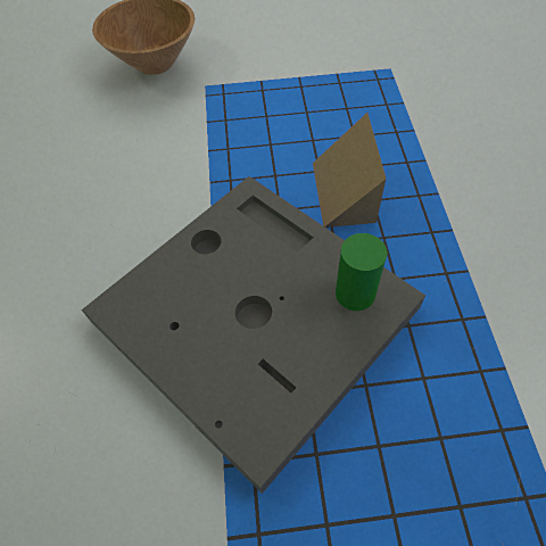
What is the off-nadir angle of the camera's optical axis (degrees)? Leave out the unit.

32

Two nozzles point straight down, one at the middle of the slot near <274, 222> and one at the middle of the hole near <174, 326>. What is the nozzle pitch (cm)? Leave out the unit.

12

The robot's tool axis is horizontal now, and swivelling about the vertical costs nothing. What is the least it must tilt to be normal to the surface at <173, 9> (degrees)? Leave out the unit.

31

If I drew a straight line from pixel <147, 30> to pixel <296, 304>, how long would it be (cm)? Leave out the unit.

40

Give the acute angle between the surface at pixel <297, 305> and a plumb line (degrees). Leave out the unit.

90

